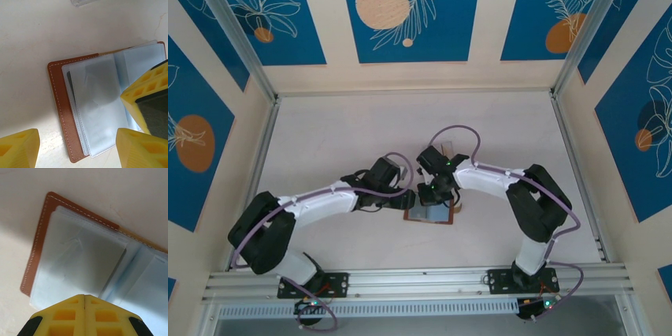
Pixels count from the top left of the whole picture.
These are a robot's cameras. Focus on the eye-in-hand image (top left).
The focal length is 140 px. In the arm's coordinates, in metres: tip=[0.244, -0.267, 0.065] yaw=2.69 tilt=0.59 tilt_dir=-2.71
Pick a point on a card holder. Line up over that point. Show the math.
Card holder: pixel (96, 105)
Going straight down, the gripper lands at: (58, 118)
Error right in the image ≈ 0.041 m
Error up in the image ≈ 0.011 m
Image right, in the arm's axes = (cos(yaw), sin(yaw)) = (cos(2.69), sin(2.69)) = (-0.900, 0.436)
Image up, in the arm's axes = (-sin(yaw), cos(yaw)) = (-0.436, -0.900)
Move = error right × image right + error up × image up = 0.041 × (-0.900, 0.436) + 0.011 × (-0.436, -0.900) = (-0.042, 0.008) m
Goal = tip + move = (0.244, -0.267) + (-0.042, 0.008) = (0.202, -0.259) m
Length of the move = √((-0.042)² + 0.008²) = 0.043 m
Lined up to begin with (within 0.02 m)? 0.043 ≥ 0.02, so no
